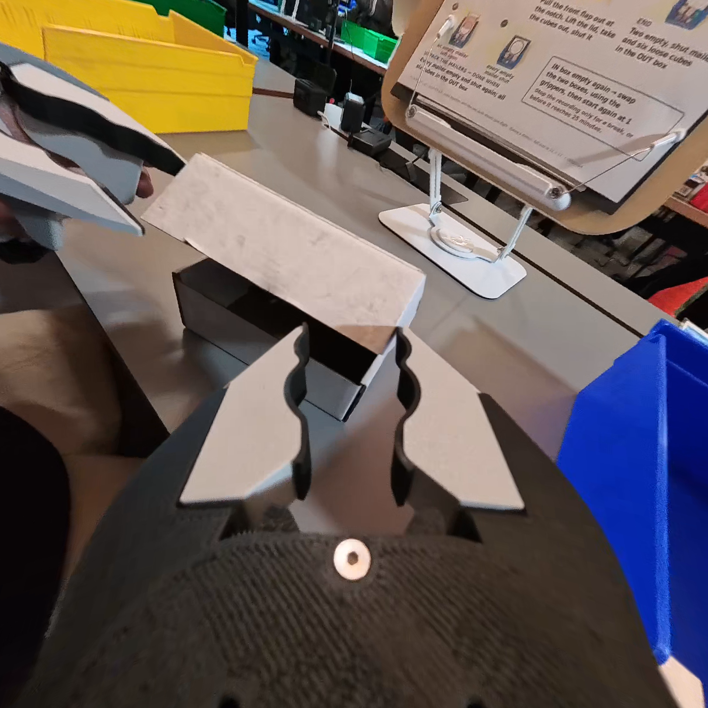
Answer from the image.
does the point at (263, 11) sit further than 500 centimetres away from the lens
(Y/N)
N
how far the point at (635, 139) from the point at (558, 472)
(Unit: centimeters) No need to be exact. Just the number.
36
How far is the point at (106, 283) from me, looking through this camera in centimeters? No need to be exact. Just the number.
25
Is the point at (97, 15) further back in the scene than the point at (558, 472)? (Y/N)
Y
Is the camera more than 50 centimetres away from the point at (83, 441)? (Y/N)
N
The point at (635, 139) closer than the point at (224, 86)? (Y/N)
Y
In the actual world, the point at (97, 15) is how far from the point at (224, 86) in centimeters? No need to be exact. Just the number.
20
